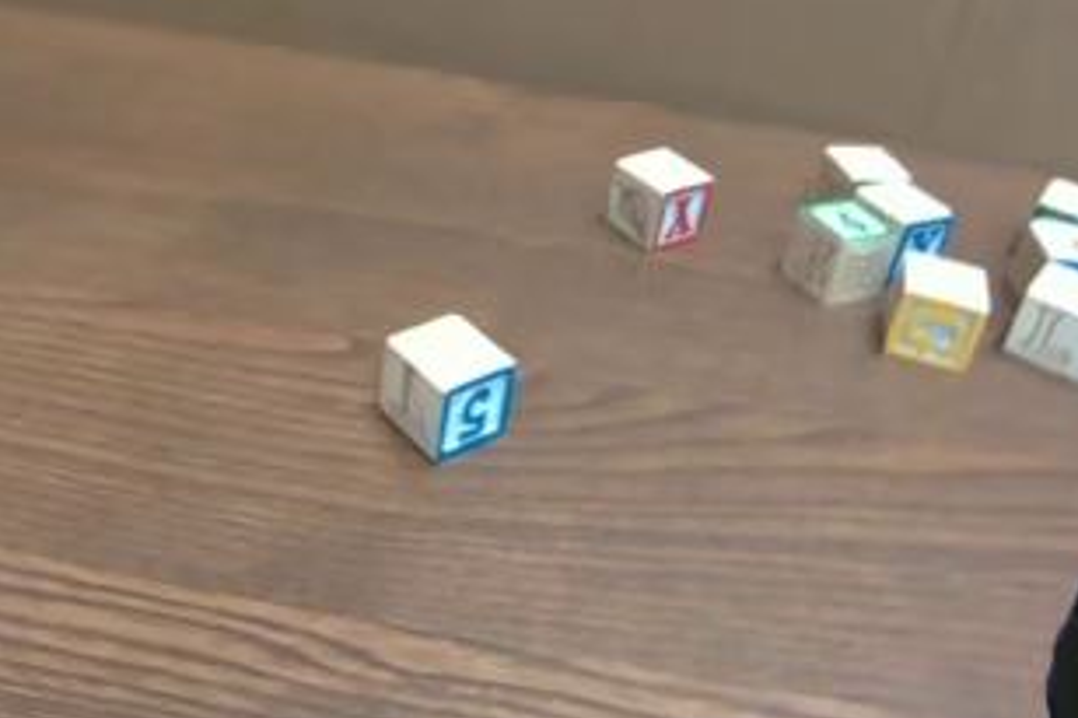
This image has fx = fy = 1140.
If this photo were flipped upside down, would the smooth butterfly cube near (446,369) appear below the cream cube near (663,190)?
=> No
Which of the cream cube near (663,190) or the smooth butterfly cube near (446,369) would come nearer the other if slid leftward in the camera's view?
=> The cream cube
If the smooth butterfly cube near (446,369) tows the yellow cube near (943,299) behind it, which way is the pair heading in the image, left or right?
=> Left
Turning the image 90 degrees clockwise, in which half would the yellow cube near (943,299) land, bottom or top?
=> Bottom
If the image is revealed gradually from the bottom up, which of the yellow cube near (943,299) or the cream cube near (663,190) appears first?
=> The yellow cube
